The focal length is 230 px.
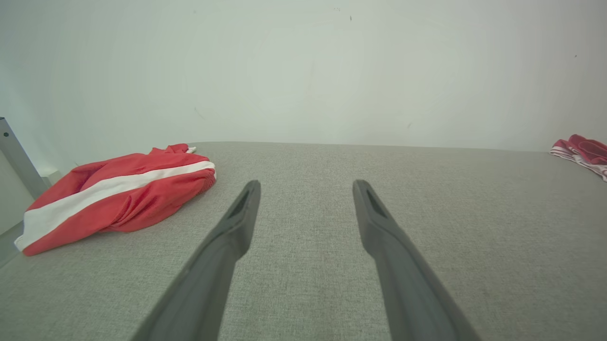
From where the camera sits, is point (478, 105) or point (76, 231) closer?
point (76, 231)

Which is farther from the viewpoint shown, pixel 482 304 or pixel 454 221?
pixel 454 221

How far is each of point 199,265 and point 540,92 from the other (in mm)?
866

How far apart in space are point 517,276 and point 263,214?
0.271m

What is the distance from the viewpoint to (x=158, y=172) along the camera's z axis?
0.973 feet

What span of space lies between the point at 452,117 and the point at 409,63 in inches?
7.71

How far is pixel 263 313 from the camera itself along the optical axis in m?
0.191

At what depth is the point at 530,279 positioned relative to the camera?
0.684ft

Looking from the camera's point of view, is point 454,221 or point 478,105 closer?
point 454,221

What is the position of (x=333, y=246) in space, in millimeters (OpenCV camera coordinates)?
(32, 69, 241)

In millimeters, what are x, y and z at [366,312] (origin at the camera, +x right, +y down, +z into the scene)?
(53, 111, 190)

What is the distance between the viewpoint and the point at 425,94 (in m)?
0.591

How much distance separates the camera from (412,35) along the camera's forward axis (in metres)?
0.531

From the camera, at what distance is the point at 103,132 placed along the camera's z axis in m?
0.688

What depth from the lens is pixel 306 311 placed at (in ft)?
0.628

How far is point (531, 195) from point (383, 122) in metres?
0.382

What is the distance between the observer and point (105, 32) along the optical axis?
1.815 feet
